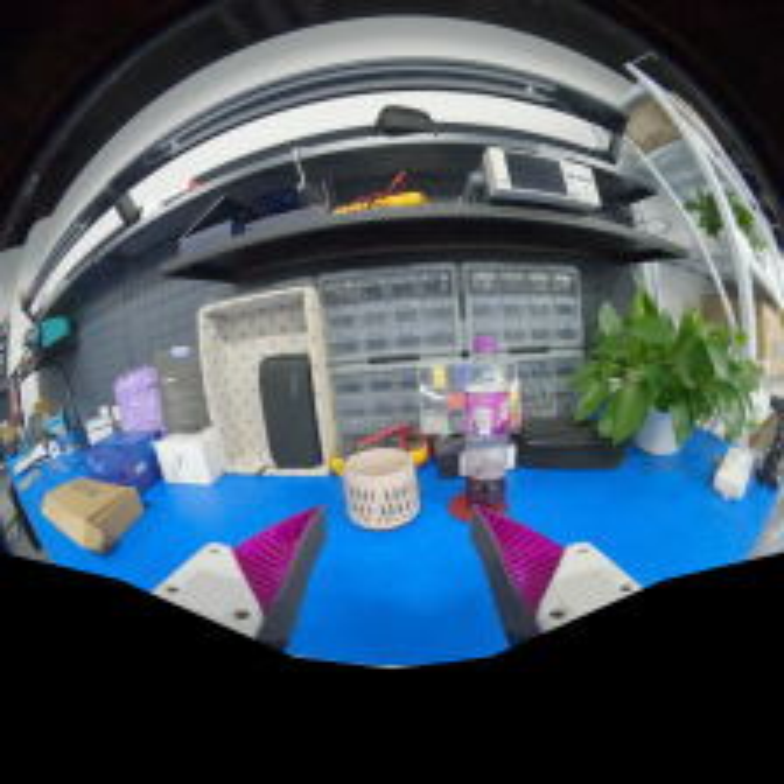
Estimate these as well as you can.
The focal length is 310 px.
Q: Which way along the image's horizontal axis does the dark blue box at 138,460 need to go to meet the round woven-looking cup? Reply with left or right.
Options: left | right
A: right
Q: I need to know whether the round woven-looking cup is too wide for fingers that open to 6 centimeters. Is it?
Options: No | Yes
A: Yes
Q: In the camera view, which way is the white box at 183,460 from the round woven-looking cup: left or right?
Options: left | right
A: left
